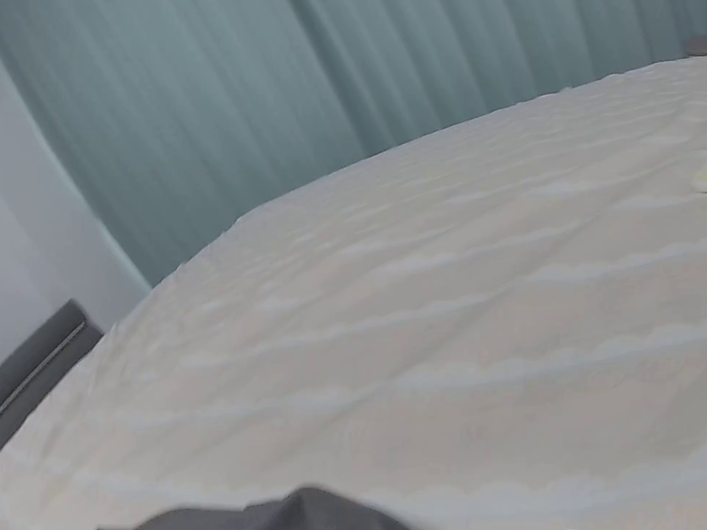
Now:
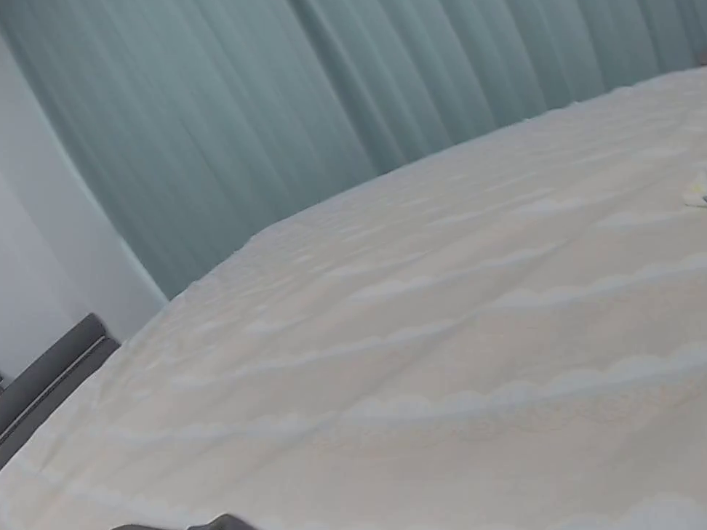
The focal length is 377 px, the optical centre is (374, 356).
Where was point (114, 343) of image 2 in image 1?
[96, 329]
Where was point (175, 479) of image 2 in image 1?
[206, 459]
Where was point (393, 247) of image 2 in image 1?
[405, 226]
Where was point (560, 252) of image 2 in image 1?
[583, 231]
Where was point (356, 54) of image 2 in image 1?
[346, 37]
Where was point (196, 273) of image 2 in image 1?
[181, 257]
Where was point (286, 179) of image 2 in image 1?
[273, 162]
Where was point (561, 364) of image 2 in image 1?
[605, 331]
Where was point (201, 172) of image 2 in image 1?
[185, 155]
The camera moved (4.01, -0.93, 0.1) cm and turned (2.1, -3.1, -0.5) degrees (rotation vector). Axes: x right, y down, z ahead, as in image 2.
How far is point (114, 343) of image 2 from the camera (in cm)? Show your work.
Same point in image 1: (96, 329)
Lens distortion: too large to triangulate
Depth: about 199.2 cm
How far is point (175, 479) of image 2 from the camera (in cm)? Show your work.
Same point in image 1: (206, 459)
Lens distortion: too large to triangulate
Depth: about 24.9 cm
